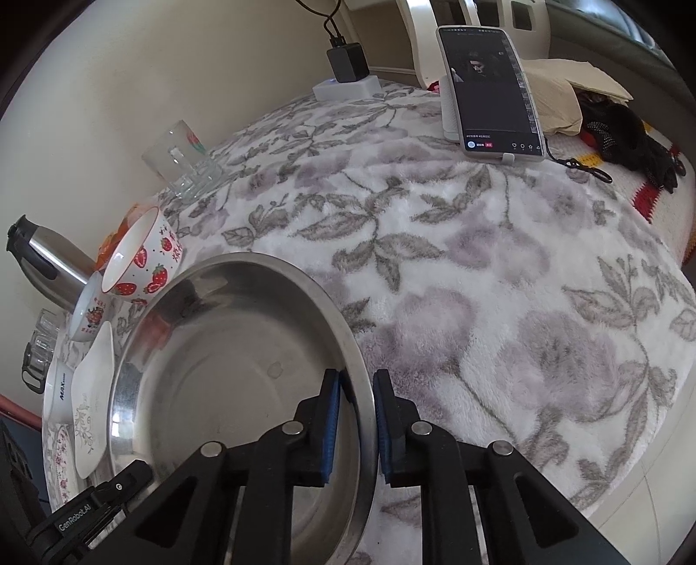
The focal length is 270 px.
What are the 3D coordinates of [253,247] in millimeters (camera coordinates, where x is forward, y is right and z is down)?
(210, -84, -50)

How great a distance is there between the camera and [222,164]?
0.34m

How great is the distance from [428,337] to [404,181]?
0.13 m

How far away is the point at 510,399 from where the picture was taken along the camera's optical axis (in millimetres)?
106

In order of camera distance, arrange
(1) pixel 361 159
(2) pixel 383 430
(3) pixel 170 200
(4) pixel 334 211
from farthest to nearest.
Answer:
(3) pixel 170 200 → (1) pixel 361 159 → (4) pixel 334 211 → (2) pixel 383 430

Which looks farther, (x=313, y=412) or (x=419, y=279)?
(x=419, y=279)

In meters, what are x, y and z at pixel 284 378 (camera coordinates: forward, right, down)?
(0.147, -0.039, 0.041)

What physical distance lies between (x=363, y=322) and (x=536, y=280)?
0.10 m

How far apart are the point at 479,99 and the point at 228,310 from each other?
0.870 feet

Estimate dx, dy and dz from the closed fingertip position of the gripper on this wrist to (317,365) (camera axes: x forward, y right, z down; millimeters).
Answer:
(12, -20, -5)

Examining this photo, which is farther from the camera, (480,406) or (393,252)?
(393,252)

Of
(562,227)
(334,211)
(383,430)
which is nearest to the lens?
(383,430)

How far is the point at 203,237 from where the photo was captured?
0.824ft

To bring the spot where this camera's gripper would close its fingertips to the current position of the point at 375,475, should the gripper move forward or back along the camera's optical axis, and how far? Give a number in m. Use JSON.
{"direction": "back", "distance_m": 0.044}

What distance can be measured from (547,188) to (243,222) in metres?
0.27

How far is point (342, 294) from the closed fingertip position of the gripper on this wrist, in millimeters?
55

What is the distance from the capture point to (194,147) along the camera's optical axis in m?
0.27

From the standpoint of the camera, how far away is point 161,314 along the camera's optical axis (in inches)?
6.97

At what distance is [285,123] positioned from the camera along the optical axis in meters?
0.34

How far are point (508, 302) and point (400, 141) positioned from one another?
0.610ft

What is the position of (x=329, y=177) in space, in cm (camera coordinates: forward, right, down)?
(22.1, -2.1, -11.6)

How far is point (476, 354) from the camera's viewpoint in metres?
0.12

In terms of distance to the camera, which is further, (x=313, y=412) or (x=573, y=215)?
(x=573, y=215)

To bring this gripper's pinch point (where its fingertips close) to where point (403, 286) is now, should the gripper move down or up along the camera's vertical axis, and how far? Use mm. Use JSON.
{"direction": "up", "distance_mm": 48}

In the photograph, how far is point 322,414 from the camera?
0.09 m

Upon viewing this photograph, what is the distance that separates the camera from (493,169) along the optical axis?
0.542ft
